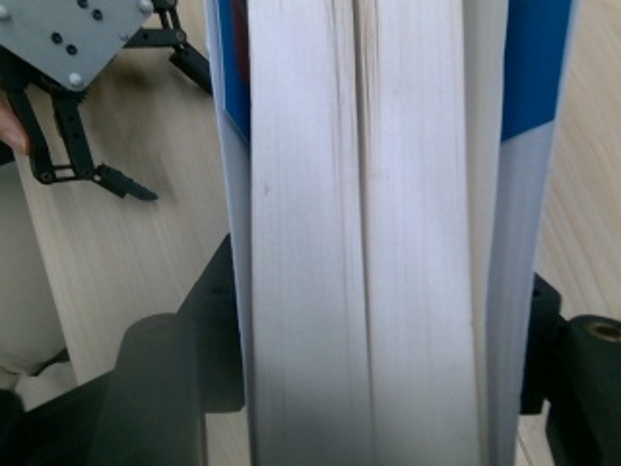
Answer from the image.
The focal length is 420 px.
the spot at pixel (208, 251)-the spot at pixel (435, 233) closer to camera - the spot at pixel (435, 233)
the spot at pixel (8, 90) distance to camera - 23 centimetres
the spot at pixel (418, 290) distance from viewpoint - 7 centimetres
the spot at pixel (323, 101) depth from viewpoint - 7 centimetres
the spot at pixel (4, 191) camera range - 39 centimetres
